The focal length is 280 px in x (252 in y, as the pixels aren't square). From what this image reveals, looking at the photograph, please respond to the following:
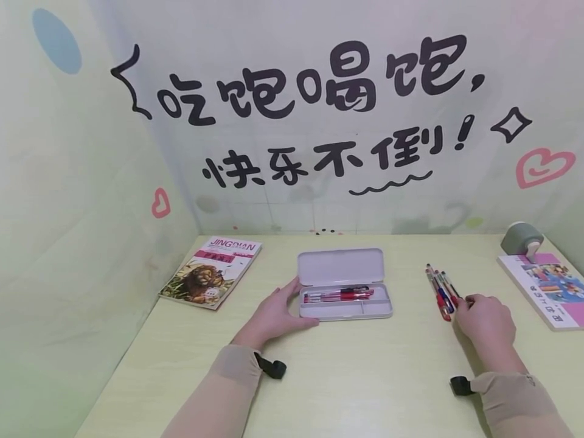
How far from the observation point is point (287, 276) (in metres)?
0.707

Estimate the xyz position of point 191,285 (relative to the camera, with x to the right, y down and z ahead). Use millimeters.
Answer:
(-242, 180, 708)

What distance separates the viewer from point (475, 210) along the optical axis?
0.683 metres

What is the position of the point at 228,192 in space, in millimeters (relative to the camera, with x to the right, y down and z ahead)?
(-165, -78, 751)

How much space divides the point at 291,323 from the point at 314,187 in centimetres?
35.2

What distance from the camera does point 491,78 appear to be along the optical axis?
487 mm

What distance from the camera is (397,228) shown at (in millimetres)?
769

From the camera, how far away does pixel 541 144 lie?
1.801 ft

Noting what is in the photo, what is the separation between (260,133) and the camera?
2.021 ft

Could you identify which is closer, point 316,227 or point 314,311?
point 314,311

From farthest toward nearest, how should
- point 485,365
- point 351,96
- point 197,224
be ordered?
point 197,224, point 351,96, point 485,365

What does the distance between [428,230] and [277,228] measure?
16.74 inches

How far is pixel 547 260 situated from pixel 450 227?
0.722 feet

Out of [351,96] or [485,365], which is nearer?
[485,365]

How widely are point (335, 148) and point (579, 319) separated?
1.974 feet

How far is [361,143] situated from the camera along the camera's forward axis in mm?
593

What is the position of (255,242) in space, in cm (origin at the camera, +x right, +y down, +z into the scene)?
(-10.2, 7.3, 80.3)

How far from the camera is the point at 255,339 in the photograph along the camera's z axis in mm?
526

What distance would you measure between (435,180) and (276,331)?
0.515 meters

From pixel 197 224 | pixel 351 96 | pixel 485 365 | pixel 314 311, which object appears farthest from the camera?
pixel 197 224

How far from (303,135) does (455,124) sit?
0.315 metres

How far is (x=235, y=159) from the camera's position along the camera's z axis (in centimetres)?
67.2

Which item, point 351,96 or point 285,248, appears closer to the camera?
point 351,96
